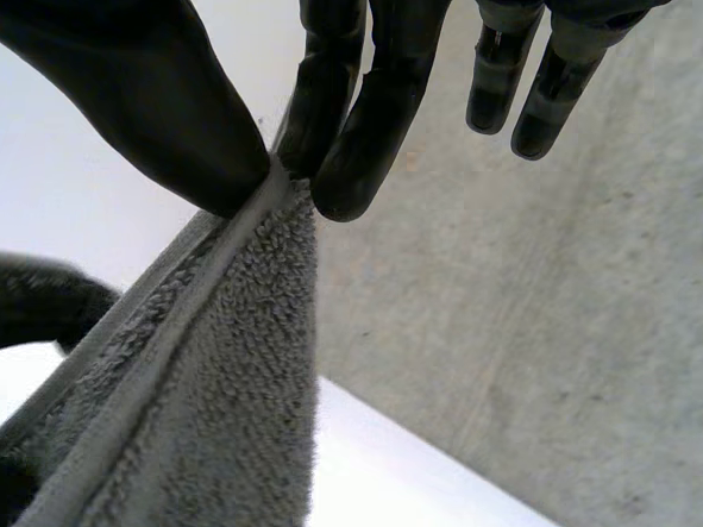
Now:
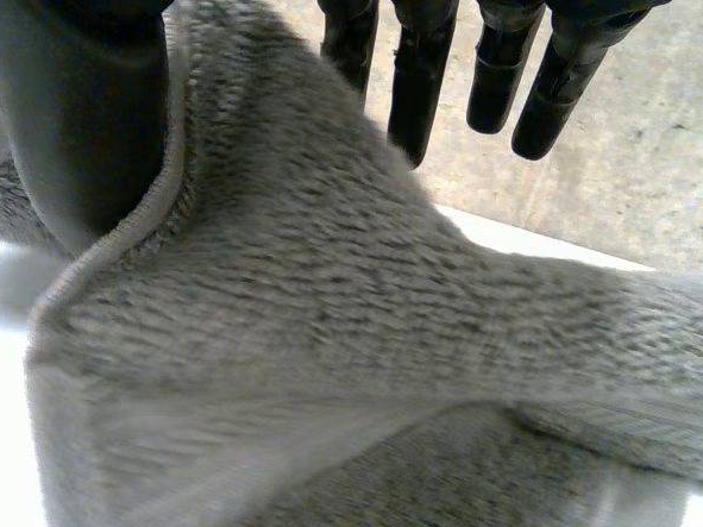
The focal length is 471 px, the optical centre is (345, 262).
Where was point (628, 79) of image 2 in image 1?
[556, 344]
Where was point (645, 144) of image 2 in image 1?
[568, 407]
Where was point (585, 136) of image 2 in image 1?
[516, 386]
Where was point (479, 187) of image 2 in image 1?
[421, 407]
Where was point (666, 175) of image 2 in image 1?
[585, 441]
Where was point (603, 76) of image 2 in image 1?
[536, 335]
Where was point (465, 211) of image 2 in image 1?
[406, 426]
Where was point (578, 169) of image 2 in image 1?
[509, 414]
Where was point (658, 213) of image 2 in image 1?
[576, 476]
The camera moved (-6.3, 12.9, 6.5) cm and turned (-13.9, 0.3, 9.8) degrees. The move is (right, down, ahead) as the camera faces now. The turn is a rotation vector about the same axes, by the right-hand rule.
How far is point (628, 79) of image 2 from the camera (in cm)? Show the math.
Same point in image 1: (556, 344)
Lens distortion: small
Corrected for the turn = (556, 344) rotated by (13.9, -0.3, -9.8) degrees = (553, 193)
Shift in y = 193 - 79 = 114 px
Pixels from centre = 193 - 262 = -69 px
Depth = (focal length * move down - pixels from centre * move ahead) / shift = (471 * 12.9 - (-69) * 6.5) / 114 = (6075.9 - (-448.5)) / 114 = 6524.4 / 114 = 57.2 cm
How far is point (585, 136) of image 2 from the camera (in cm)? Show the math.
Same point in image 1: (516, 386)
Lens distortion: small
Corrected for the turn = (516, 386) rotated by (13.9, -0.3, -9.8) degrees = (517, 240)
Shift in y = 240 - 136 = 104 px
Pixels from centre = 240 - 262 = -22 px
Depth = (focal length * move down - pixels from centre * move ahead) / shift = (471 * 12.9 - (-22) * 6.5) / 104 = (6075.9 - (-143)) / 104 = 6218.9 / 104 = 59.8 cm
